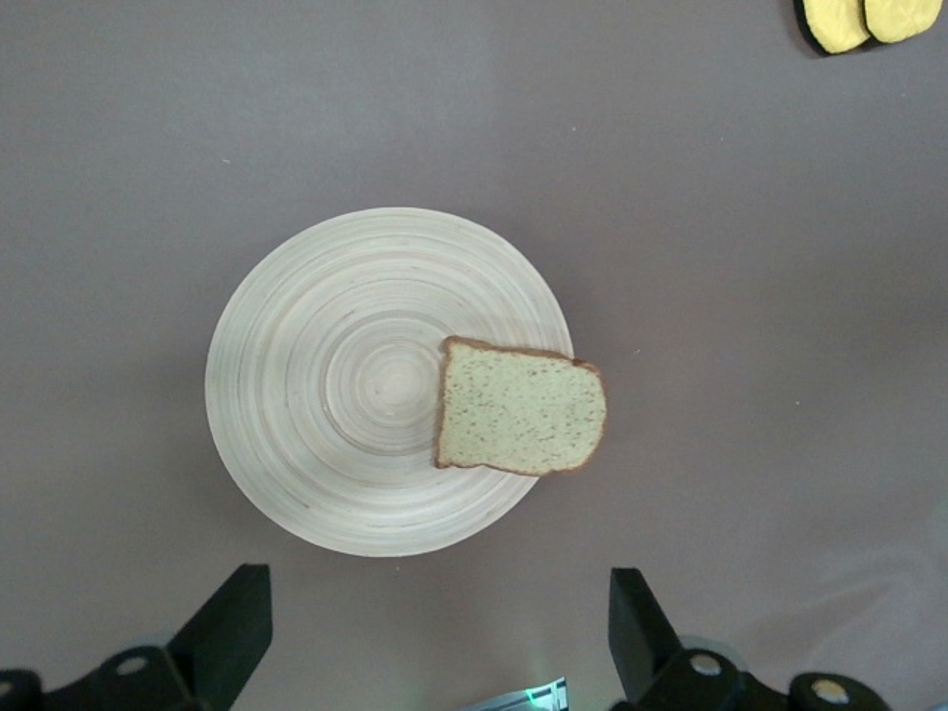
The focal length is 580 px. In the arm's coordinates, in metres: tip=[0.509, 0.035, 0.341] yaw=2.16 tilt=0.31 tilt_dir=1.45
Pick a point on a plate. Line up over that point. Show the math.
Plate: pixel (334, 385)
Going straight down, the gripper lands at: (371, 327)
Gap right in the picture ≈ -0.034 m
Gap up in the picture ≈ -0.048 m
Picture right, in the arm's axes = (cos(yaw), sin(yaw)) = (cos(2.16), sin(2.16)) = (-0.556, 0.831)
Picture up, in the arm's axes = (-sin(yaw), cos(yaw)) = (-0.831, -0.556)
Move = gap right * picture right + gap up * picture up = -0.034 * (-0.556, 0.831) + (-0.048) * (-0.831, -0.556) = (0.059, -0.002) m
Goal = tip + move = (0.509, 0.035) + (0.059, -0.002) = (0.568, 0.033) m
Length of the move = sqrt(0.059^2 + (-0.002)^2) = 0.059 m
Lined up already (within 0.02 m)? 0.059 >= 0.02, so no
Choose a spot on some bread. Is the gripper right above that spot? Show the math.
Bread: pixel (522, 408)
Going straight down, the gripper lands at: (371, 327)
Gap right in the picture ≈ 0.119 m
Gap up in the picture ≈ -0.070 m
Picture right, in the arm's axes = (cos(yaw), sin(yaw)) = (cos(2.16), sin(2.16)) = (-0.556, 0.831)
Picture up, in the arm's axes = (-sin(yaw), cos(yaw)) = (-0.831, -0.556)
Move = gap right * picture right + gap up * picture up = 0.119 * (-0.556, 0.831) + (-0.070) * (-0.831, -0.556) = (-0.008, 0.138) m
Goal = tip + move = (0.509, 0.035) + (-0.008, 0.138) = (0.501, 0.173) m
Length of the move = sqrt((-0.008)^2 + 0.138^2) = 0.138 m
Lined up (within 0.02 m)? 0.138 >= 0.02, so no
